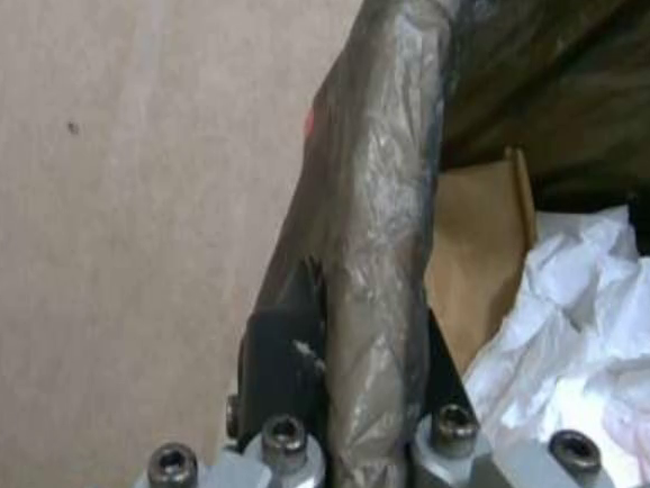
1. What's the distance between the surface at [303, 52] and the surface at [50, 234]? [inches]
15.6
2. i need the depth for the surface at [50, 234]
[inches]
24.4
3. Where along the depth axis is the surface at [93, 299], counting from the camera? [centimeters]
57.7
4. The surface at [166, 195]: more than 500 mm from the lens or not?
Yes.
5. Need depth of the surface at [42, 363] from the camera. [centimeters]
53.5
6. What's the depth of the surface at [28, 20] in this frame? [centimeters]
82.8
